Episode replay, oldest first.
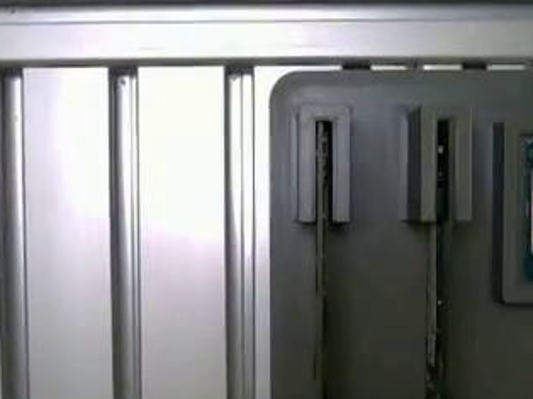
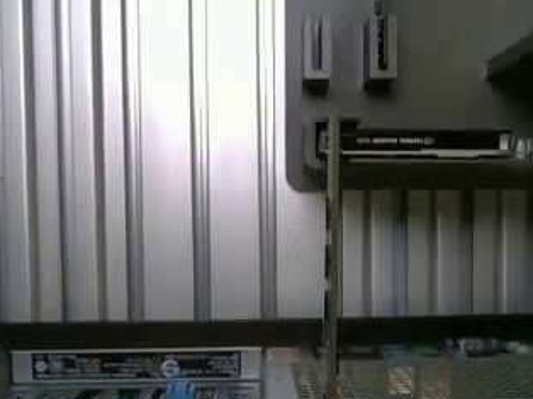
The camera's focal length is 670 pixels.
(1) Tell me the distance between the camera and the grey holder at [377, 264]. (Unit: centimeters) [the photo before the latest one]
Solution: About 21.6 centimeters.
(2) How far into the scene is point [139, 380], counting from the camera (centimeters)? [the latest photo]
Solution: About 37.4 centimeters.
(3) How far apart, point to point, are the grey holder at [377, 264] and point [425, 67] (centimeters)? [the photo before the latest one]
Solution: About 6.8 centimeters.
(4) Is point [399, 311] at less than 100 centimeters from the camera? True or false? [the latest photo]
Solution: True.
